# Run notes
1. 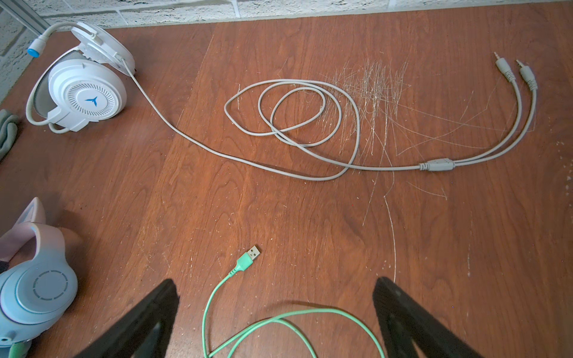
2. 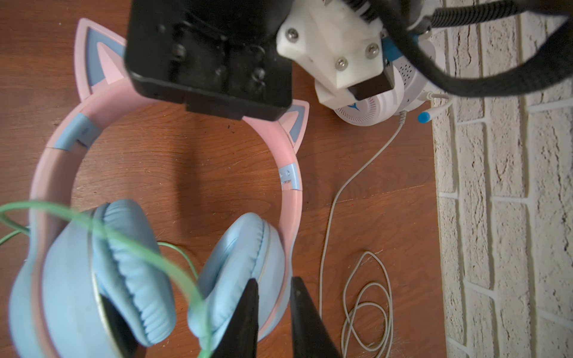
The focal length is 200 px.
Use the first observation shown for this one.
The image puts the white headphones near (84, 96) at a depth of 13.0 in.
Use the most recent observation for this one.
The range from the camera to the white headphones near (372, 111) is 10.3 in.
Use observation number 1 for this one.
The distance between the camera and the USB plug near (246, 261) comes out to 9.6 in.
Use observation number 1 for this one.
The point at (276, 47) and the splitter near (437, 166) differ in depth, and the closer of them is the splitter near (437, 166).
